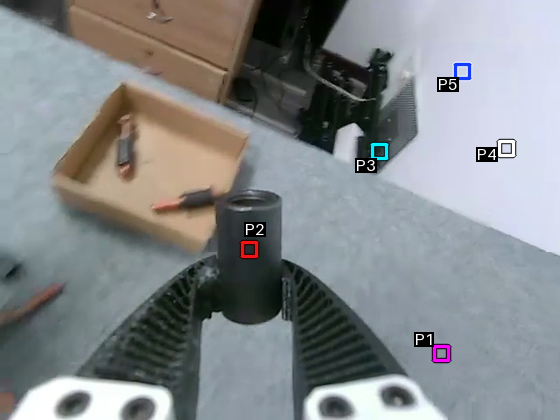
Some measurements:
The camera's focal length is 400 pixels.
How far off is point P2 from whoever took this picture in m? 0.116 m
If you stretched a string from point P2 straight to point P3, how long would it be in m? 1.122 m
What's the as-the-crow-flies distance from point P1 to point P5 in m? 0.724 m
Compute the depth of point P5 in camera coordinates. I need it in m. 0.924 m
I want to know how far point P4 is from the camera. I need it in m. 0.697 m
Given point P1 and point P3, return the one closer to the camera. point P1
